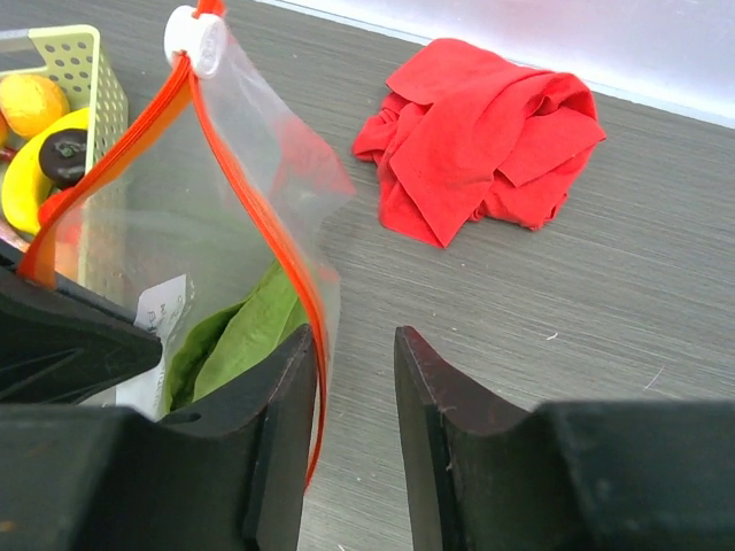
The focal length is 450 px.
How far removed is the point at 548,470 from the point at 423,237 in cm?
40.4

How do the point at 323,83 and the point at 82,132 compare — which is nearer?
the point at 82,132

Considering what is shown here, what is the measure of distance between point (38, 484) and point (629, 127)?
0.593 m

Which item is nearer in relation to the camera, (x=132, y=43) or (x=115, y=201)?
(x=115, y=201)

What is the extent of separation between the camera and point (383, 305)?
16.12 inches

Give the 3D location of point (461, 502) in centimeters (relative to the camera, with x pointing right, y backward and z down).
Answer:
(1.4, -6.1, 3.0)

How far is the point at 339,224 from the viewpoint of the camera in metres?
0.440

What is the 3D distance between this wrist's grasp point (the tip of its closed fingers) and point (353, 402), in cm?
24.1

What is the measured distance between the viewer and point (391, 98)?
45.9 cm

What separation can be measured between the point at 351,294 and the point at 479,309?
11.7 cm

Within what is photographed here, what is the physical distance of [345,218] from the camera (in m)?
0.443

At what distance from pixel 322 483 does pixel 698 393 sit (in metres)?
0.329

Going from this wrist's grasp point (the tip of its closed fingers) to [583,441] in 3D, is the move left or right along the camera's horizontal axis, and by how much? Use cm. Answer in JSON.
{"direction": "right", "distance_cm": 1.9}

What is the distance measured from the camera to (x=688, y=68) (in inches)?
19.36

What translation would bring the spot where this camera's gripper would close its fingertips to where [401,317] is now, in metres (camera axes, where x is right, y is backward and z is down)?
(0.038, -0.256, 0.015)

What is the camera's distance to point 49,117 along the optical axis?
17.28 inches

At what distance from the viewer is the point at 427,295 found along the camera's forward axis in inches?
16.30

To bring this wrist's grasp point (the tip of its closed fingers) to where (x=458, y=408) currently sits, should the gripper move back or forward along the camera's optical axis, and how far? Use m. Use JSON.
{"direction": "back", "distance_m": 0.069}

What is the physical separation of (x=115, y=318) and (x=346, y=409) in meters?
0.243

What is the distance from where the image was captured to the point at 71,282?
0.508 ft

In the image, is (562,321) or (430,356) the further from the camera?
(562,321)

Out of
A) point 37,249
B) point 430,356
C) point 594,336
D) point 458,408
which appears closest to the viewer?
point 458,408

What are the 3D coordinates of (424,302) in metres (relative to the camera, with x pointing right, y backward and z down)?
(0.057, -0.411, 0.020)

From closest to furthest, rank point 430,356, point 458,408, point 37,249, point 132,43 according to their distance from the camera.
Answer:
point 458,408 → point 430,356 → point 37,249 → point 132,43

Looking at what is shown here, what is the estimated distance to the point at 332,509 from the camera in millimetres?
345

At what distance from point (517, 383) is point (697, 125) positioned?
1.233 ft

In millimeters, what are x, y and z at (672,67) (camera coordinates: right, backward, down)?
(346, -496, -237)
